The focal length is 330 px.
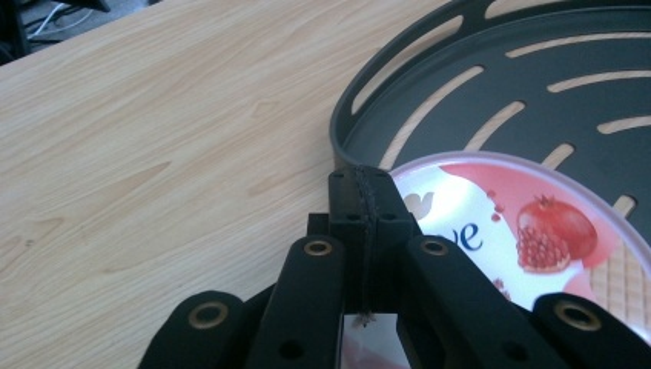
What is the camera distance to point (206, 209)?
19.9 cm

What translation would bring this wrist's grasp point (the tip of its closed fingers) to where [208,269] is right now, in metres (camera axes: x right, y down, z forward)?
(-0.073, 0.039, 0.067)

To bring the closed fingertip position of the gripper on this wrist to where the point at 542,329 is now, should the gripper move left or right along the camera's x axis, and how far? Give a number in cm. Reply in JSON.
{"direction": "right", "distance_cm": 2.8}

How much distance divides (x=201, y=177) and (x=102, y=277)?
0.077 meters

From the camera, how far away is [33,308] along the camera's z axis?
0.178 m

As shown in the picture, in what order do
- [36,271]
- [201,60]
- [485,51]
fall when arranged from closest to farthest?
[36,271] < [485,51] < [201,60]

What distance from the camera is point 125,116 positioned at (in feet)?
0.811

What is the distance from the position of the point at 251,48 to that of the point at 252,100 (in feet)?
0.199

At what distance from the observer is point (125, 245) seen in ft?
0.632

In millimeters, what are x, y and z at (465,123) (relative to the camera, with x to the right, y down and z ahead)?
(89, -39, 212)

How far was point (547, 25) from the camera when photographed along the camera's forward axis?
0.821ft

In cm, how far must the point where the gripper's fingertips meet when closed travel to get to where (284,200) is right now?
9.1

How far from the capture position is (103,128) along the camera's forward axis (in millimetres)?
242

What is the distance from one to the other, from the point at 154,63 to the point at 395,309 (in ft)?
0.927

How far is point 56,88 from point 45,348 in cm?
20.8

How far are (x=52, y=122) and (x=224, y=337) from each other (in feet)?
0.934

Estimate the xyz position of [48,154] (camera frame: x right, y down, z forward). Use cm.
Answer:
(-19.7, -2.2, 23.5)

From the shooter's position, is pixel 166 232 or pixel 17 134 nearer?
pixel 166 232

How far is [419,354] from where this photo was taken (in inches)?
2.72

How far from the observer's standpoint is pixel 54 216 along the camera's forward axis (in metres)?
0.207

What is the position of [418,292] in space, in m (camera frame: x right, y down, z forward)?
(0.019, 0.022, 0.067)

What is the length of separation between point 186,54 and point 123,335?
0.217 metres

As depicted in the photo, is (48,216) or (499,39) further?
(499,39)

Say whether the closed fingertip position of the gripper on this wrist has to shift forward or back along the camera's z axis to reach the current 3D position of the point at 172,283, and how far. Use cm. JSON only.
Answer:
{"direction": "forward", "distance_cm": 6.5}

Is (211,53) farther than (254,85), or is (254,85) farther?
(211,53)

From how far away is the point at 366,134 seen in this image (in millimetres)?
212

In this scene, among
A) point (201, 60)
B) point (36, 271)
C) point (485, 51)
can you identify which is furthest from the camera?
point (201, 60)
